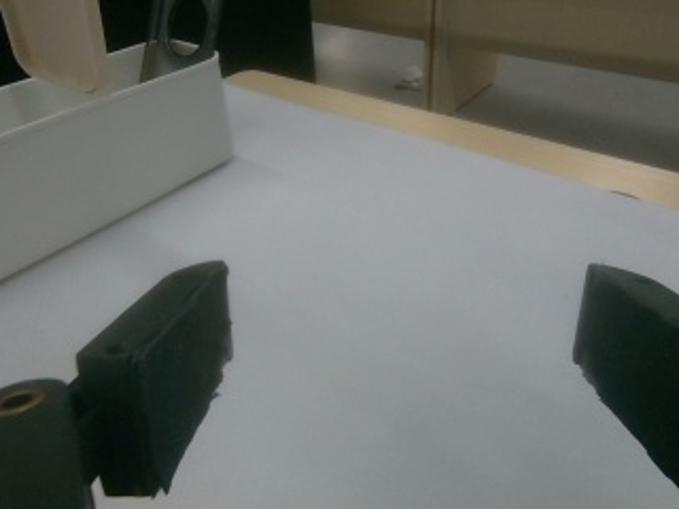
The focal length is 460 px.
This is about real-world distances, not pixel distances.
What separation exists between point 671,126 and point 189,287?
223.8cm

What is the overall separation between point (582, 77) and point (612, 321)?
2.561 meters

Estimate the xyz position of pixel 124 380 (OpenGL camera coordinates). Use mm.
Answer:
(-29, -17, -63)

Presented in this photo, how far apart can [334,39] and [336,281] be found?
290.2cm

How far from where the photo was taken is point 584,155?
1.439 feet

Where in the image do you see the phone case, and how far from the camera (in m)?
(56, 34), 0.335 m

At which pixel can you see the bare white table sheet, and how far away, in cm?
(423,287), 29.3 cm

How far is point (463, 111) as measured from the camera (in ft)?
6.635

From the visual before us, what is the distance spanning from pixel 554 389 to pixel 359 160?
10.36 inches

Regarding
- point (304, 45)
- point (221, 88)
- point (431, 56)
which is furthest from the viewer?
point (431, 56)

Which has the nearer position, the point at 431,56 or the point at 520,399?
the point at 520,399

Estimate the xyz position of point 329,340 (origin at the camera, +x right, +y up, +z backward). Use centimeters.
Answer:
(-0.5, -5.0, -26.8)

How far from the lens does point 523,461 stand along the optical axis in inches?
8.07

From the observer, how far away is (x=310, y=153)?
0.438 metres

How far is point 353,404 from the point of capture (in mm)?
236

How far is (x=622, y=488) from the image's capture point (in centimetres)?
19.1

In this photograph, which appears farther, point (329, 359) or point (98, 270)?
point (98, 270)

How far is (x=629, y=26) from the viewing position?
1.311 meters

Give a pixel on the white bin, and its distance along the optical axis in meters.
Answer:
[49, 160], 0.319 meters

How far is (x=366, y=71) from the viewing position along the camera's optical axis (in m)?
2.406
